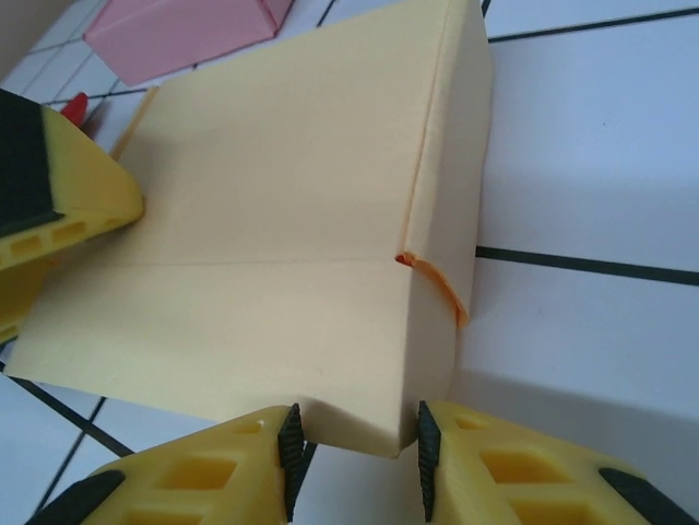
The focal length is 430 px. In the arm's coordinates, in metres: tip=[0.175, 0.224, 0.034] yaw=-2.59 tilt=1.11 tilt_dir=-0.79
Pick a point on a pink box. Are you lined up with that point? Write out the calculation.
Pink box: pixel (146, 38)
Going straight down, the gripper lands at: (358, 426)
Offset right in the image ≈ -0.146 m
Offset up in the image ≈ 0.266 m
Image right, in the arm's axes = (cos(yaw), sin(yaw)) = (cos(-2.59), sin(-2.59)) = (-0.852, -0.524)
Image up, in the arm's axes = (-sin(yaw), cos(yaw)) = (0.524, -0.852)
Move = offset right * image right + offset up * image up = -0.146 * (-0.852, -0.524) + 0.266 * (0.524, -0.852) = (0.264, -0.150) m
Target = tip + move = (0.175, 0.224) + (0.264, -0.150) = (0.439, 0.074) m
Distance to move = sqrt(0.264^2 + (-0.150)^2) = 0.304 m
Lined up (within 0.02 m)? 0.304 >= 0.02, so no
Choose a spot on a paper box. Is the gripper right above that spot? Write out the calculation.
Paper box: pixel (311, 161)
Going straight down, the gripper lands at: (358, 426)
Offset right in the image ≈ -0.006 m
Offset up in the image ≈ 0.069 m
Image right, in the arm's axes = (cos(yaw), sin(yaw)) = (cos(-2.59), sin(-2.59)) = (-0.852, -0.524)
Image up, in the arm's axes = (-sin(yaw), cos(yaw)) = (0.524, -0.852)
Move = offset right * image right + offset up * image up = -0.006 * (-0.852, -0.524) + 0.069 * (0.524, -0.852) = (0.041, -0.056) m
Target = tip + move = (0.175, 0.224) + (0.041, -0.056) = (0.216, 0.168) m
Distance to move = sqrt(0.041^2 + (-0.056)^2) = 0.069 m
Lined up (within 0.02 m)? 0.069 >= 0.02, so no
